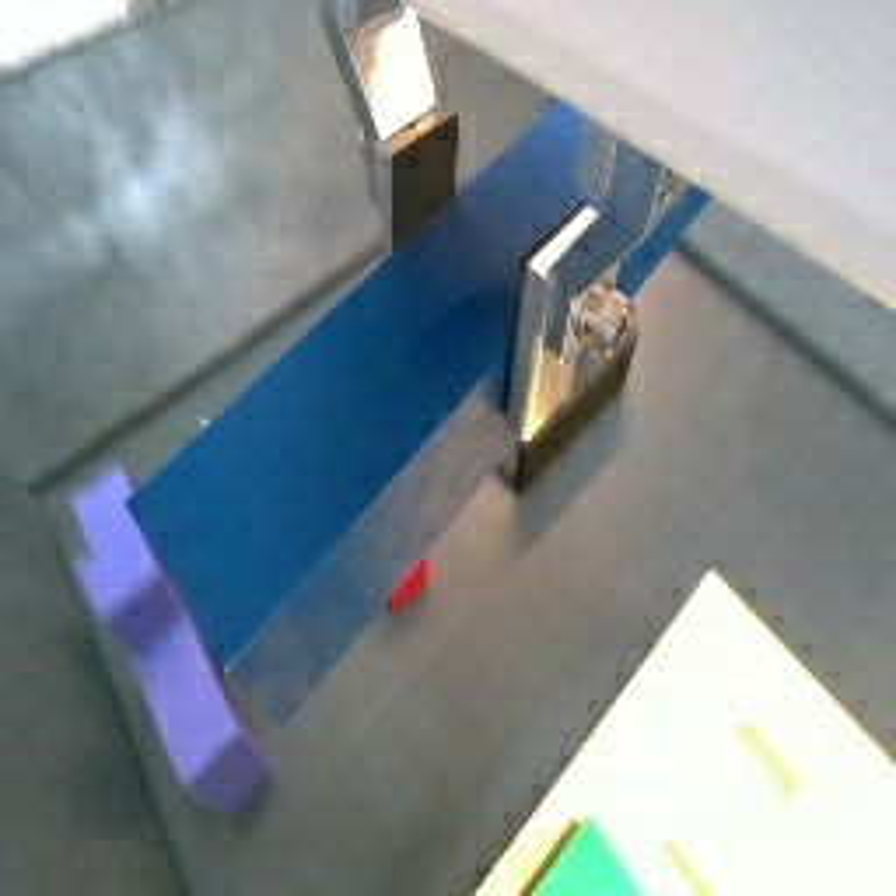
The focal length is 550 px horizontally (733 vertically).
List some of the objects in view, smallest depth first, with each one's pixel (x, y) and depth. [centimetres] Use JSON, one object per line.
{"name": "purple block", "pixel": [208, 747], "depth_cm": 26.3}
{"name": "cream board", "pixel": [722, 768], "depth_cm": 27.1}
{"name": "red block", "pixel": [418, 579], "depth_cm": 36.6}

